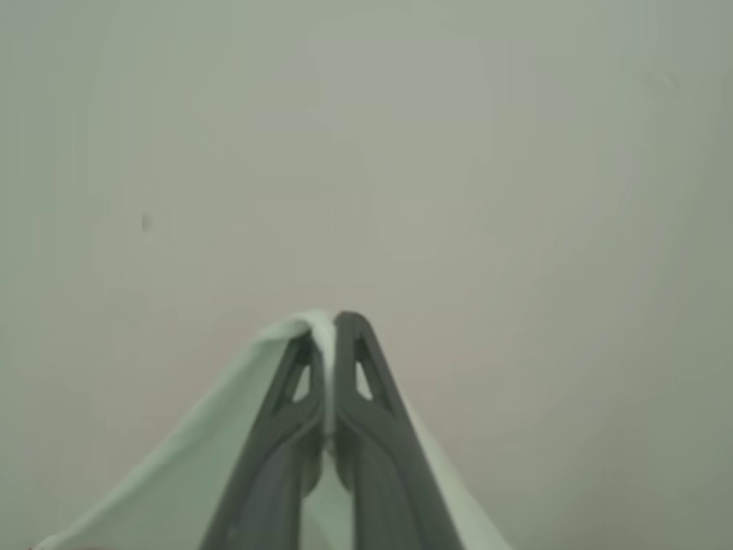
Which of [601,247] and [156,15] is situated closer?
[156,15]

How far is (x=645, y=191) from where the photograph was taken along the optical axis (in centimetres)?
60.1

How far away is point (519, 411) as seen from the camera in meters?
0.605

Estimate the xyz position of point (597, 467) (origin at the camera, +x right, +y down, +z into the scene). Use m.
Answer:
(0.294, 0.246, 0.684)

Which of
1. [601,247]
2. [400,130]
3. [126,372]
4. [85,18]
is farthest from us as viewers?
[601,247]

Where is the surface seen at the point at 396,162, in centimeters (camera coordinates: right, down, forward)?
(2.6, -9.6, 47.6)

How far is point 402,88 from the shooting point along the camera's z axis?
18.19 inches

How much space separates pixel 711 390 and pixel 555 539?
0.296 metres

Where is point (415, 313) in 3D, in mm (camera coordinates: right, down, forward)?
(47, 38, 517)

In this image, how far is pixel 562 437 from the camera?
64.3cm

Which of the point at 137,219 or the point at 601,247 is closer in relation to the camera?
the point at 137,219

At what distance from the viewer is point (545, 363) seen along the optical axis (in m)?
0.606

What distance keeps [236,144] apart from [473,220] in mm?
234

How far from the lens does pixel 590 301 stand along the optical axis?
61.2 cm

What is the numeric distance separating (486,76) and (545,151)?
98 mm

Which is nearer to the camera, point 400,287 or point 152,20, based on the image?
point 152,20

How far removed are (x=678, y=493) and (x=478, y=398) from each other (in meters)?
0.422

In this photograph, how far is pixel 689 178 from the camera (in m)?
0.622

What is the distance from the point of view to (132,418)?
0.418 metres

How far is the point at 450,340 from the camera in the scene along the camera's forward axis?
543 mm

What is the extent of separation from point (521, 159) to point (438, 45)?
0.135 metres

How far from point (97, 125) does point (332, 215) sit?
0.629 feet

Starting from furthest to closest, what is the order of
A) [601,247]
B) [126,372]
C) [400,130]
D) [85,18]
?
[601,247] → [400,130] → [126,372] → [85,18]
